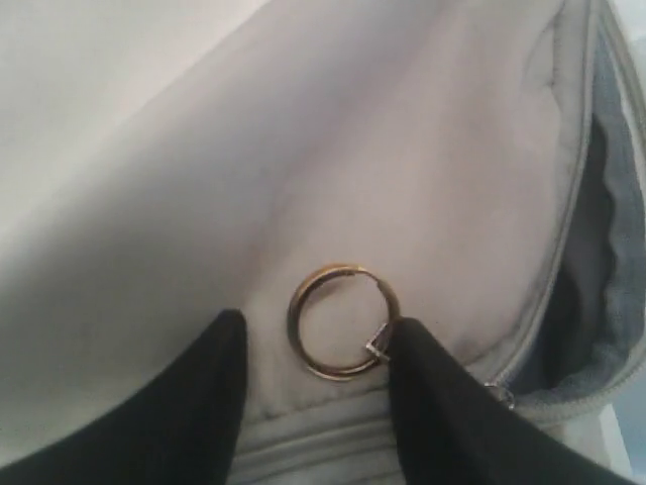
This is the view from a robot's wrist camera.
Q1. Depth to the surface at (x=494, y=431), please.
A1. Its depth is about 0.074 m.

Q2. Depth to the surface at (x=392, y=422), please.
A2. Its depth is about 0.116 m.

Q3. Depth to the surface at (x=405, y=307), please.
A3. Its depth is about 0.121 m.

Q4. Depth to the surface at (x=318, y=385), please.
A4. Its depth is about 0.114 m.

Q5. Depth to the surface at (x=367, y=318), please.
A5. Its depth is about 0.119 m.

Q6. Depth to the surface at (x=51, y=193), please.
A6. Its depth is about 0.113 m.

